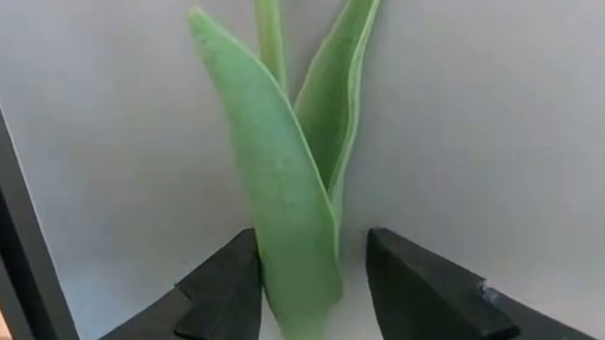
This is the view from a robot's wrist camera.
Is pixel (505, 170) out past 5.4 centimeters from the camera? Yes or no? Yes
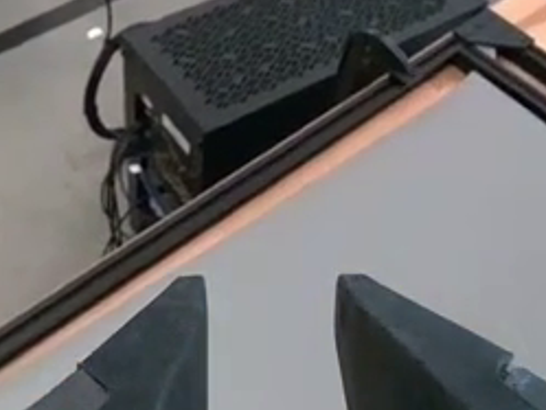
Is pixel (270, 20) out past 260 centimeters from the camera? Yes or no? No
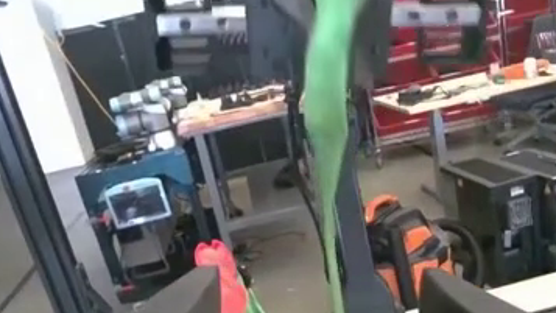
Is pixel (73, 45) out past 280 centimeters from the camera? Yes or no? Yes
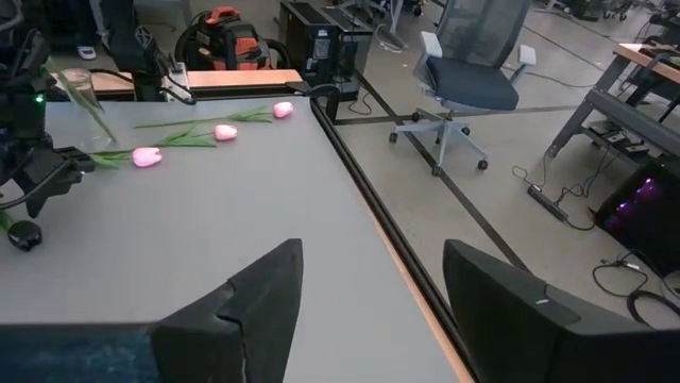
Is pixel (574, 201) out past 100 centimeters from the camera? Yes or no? Yes
